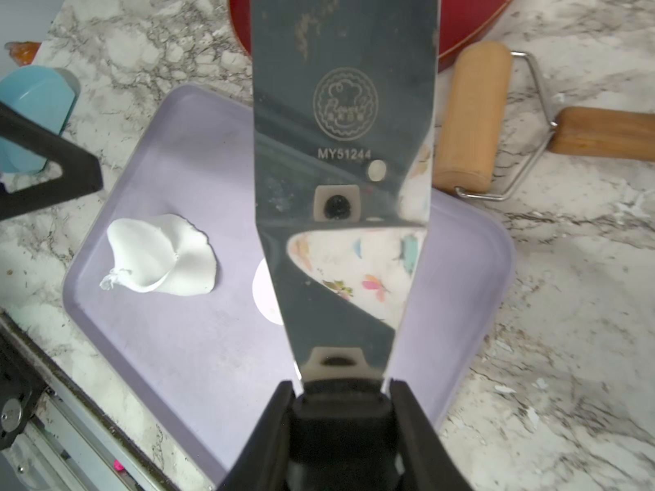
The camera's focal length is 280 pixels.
<question>What's the depth of the dough near x=161, y=255 in this frame? No need to be exact. Tell me briefly.</question>
<answer>The depth of the dough near x=161, y=255 is 259 millimeters.</answer>
<question>Now determine: the metal spatula near x=345, y=170 or the spot at x=141, y=233, which is farther from the camera? Answer in a sentence.</question>
<answer>Of the pair the metal spatula near x=345, y=170 and the spot at x=141, y=233, the one farther out is the spot at x=141, y=233.</answer>
<question>depth from camera for the spot at x=290, y=454
No need to be exact. Tell me briefly.</question>
<answer>The camera depth at the spot at x=290, y=454 is 76 millimeters.</answer>
<question>What distance is the spot at x=221, y=90 from the camera at? No need to be exact. Answer in a sentence.</question>
<answer>The z-distance from the camera to the spot at x=221, y=90 is 310 millimeters.</answer>
<question>is the wooden roller near x=472, y=119 behind the spot at x=196, y=238 depth-wise</question>
<answer>no</answer>
<question>Checking: how far is the spot at x=333, y=438 from my camera right now? No need to be exact. Answer in a sentence.</question>
<answer>The distance from the camera to the spot at x=333, y=438 is 75 millimeters.</answer>
